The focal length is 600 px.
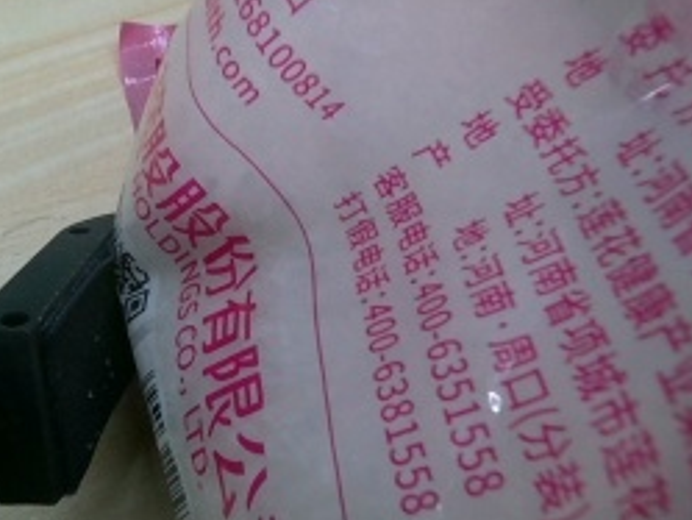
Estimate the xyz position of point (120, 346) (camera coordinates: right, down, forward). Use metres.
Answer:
(-0.034, 0.013, 0.088)

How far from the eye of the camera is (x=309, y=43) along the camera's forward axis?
6.9 centimetres

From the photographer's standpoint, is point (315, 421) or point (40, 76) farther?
point (40, 76)

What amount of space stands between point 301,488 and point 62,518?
0.165 feet

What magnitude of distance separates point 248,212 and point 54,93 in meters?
0.084

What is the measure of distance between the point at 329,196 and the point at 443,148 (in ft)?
0.046

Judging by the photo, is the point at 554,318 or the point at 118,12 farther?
the point at 118,12

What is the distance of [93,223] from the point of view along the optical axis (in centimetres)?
9.3

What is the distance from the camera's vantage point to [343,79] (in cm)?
6.8

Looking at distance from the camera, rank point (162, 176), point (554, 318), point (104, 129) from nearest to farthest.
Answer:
point (554, 318)
point (162, 176)
point (104, 129)

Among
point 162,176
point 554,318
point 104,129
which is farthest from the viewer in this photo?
point 104,129

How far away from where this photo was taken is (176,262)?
0.080 meters

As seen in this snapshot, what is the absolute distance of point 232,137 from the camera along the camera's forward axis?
0.237ft

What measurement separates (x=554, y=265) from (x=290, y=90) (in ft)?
0.115

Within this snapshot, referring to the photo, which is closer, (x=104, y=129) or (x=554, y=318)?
(x=554, y=318)

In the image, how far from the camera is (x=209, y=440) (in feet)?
0.234

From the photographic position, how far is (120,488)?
0.311 ft

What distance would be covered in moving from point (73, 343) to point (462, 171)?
0.173 feet

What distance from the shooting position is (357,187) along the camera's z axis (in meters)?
0.069

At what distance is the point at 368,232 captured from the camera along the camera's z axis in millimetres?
69

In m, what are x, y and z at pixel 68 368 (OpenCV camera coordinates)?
(-0.035, 0.014, 0.074)

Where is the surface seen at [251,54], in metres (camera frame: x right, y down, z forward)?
(-0.011, -0.025, 0.071)
